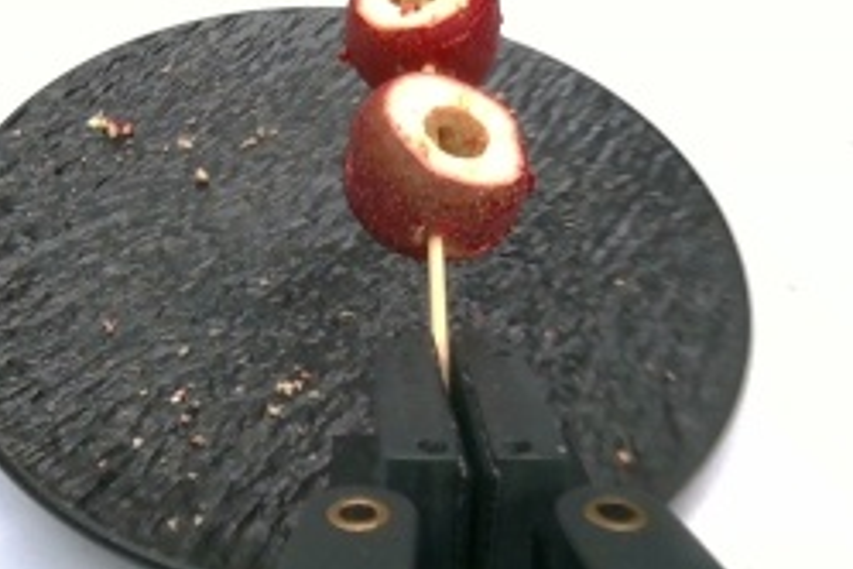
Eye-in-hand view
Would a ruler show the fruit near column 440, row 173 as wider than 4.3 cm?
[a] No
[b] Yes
a
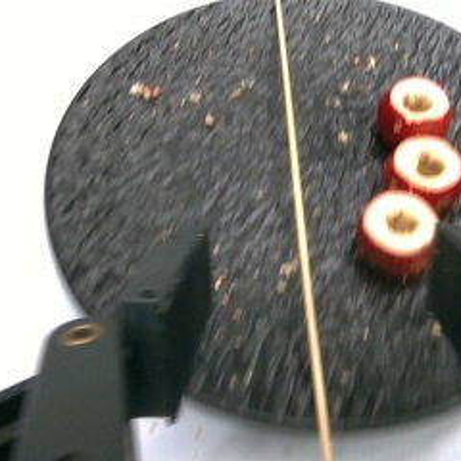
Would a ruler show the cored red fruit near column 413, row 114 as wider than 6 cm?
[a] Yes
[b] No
b
